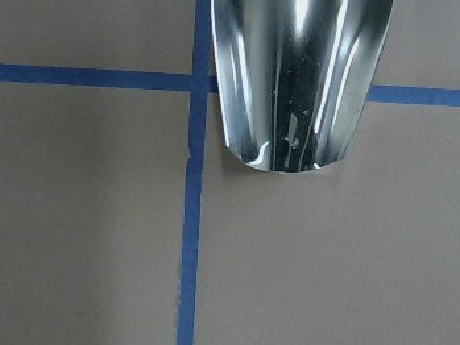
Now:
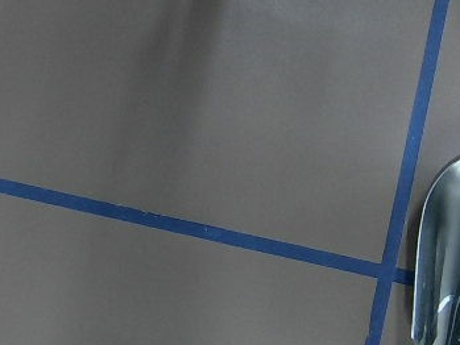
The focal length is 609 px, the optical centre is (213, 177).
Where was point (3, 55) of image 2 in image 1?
out of view
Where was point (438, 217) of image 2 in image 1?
[236, 2]
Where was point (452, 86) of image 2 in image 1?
out of view
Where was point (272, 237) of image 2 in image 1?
[62, 65]
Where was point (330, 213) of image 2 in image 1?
[125, 26]
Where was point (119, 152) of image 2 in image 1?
out of view
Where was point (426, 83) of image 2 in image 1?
out of view
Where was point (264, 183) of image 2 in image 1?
[42, 3]
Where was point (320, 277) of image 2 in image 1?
[126, 101]
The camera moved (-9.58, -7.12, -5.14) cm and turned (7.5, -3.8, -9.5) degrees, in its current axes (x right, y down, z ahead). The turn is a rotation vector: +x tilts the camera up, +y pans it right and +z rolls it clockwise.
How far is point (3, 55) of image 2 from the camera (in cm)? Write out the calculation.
Match in image 1: out of view, so can't triangulate
Estimated depth ≈ 43.4 cm
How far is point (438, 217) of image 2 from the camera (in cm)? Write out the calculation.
Match in image 1: (236, 2)
Lens distortion: small
Corrected for the turn = (236, 2) rotated by (-7.5, 3.8, 9.5) degrees = (297, 94)
Parallax in x = 297 − 438 = -141 px
Pixels from centre = 297 − 213 = 84 px
Depth = (focal length × move right − pixels from centre × move ahead) / parallax = (609 × (-9.58) − 84 × (-5.14)) / (-141) = (-5834.22 − (-431.76)) / (-141) = -5402.46 / (-141) = 38.3 cm
